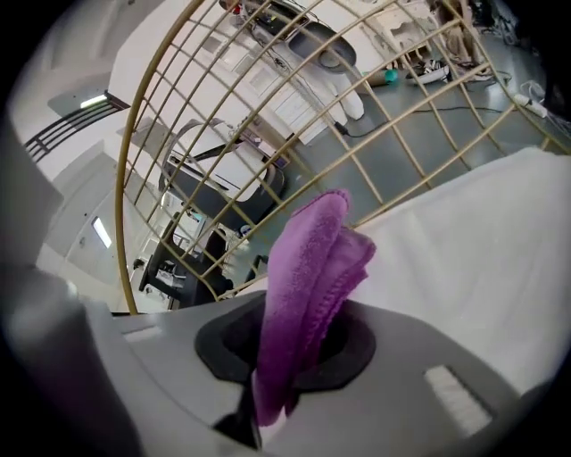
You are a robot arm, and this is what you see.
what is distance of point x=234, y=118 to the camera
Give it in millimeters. 1504 mm
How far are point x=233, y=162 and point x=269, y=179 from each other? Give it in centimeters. 33.2 cm
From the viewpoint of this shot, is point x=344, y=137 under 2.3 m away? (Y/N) Y
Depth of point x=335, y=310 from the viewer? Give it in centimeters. 6.5 cm
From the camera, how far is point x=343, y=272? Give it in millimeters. 67 mm
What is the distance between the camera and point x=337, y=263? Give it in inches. 2.7 in
